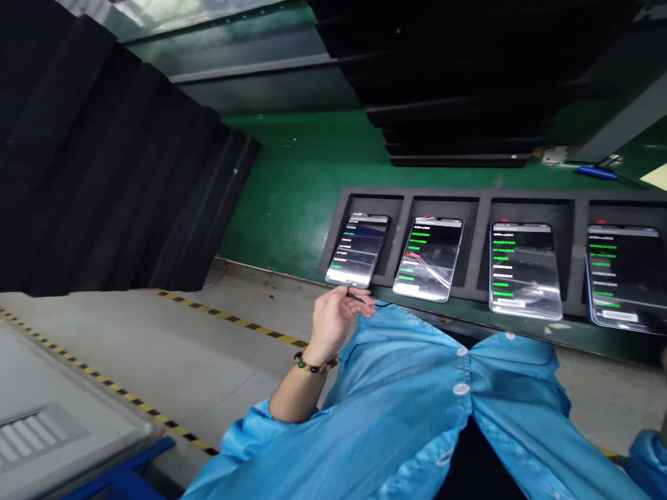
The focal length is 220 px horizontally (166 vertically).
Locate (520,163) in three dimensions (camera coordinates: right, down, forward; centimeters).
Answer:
(29.2, -18.2, 29.0)

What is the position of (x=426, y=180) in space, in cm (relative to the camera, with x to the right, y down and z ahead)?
(16.6, -16.5, 36.2)

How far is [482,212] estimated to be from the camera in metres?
0.28

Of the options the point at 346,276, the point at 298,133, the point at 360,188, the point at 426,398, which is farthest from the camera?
the point at 298,133

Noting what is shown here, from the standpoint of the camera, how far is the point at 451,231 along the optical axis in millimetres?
305

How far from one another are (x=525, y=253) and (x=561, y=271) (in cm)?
4.9

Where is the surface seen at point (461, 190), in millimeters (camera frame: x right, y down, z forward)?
(203, -126, 315)

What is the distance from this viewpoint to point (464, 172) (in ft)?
1.11

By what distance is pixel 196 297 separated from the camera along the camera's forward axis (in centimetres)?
179.8

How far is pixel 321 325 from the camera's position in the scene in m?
0.31

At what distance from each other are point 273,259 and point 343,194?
0.23 meters

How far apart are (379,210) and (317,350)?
303mm

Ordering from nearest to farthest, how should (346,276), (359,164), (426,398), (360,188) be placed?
(426,398) < (346,276) < (360,188) < (359,164)

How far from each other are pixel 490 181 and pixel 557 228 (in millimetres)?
140

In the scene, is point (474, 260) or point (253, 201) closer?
point (474, 260)

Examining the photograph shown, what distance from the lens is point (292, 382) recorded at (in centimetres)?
30.6

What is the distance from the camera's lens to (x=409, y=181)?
0.38 m

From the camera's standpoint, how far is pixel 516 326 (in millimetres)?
263

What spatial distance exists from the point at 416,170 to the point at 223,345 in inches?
72.47

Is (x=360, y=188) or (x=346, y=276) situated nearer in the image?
(x=346, y=276)

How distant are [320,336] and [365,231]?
22.5 centimetres

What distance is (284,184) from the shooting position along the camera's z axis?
0.51 m
